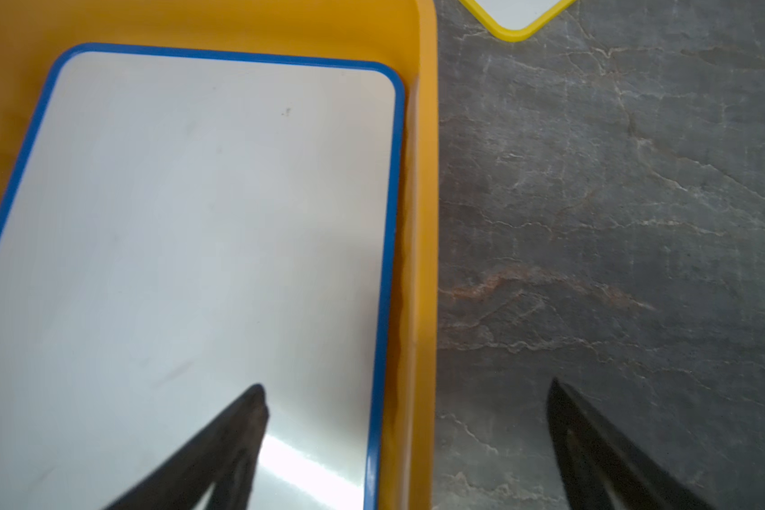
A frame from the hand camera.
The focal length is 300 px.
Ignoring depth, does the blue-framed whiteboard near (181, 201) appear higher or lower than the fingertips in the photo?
The blue-framed whiteboard near (181, 201) is higher in the photo.
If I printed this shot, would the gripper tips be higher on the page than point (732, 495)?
Yes.
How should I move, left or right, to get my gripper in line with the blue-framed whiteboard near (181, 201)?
To line up with the blue-framed whiteboard near (181, 201), the gripper must shift left.
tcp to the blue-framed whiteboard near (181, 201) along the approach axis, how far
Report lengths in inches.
The axial distance from the jaws to the blue-framed whiteboard near (181, 201) is 4.0 inches.
